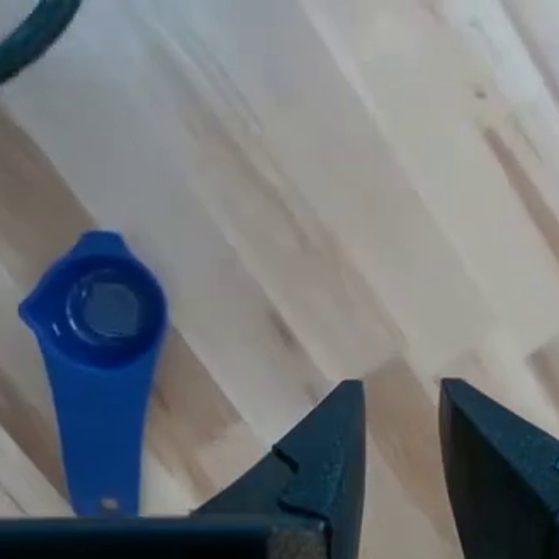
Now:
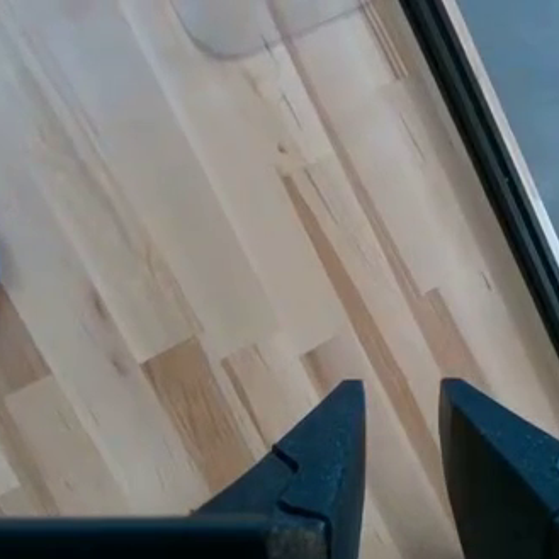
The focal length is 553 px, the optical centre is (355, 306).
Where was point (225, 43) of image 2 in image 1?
out of view
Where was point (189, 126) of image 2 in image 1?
[360, 81]
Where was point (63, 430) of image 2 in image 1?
hidden
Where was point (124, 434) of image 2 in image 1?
hidden
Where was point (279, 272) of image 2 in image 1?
[491, 257]
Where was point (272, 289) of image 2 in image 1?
[485, 280]
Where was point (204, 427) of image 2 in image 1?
[422, 458]
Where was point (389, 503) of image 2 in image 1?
out of view
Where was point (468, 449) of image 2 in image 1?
on the gripper
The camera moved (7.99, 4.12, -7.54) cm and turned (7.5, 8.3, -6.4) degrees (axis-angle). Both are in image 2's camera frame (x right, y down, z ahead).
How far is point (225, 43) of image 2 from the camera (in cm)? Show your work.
Same point in image 1: out of view, so can't triangulate
Depth ≈ 36.1 cm
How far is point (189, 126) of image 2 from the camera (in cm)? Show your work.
Same point in image 1: (360, 81)
Lens distortion: small
Without the rotation = (360, 81) rotated by (-7.5, -8.3, 6.4) degrees = (301, 158)
Shift in x = 301 − 189 = 112 px
Pixels from centre = 301 − 355 = -54 px
Depth = (focal length × move right − pixels from centre × move ahead) / shift = (553 × 7.99 − (-54) × (-7.54)) / 112 = (4418.47 − 407.16) / 112 = 4011.31 / 112 = 35.8 cm
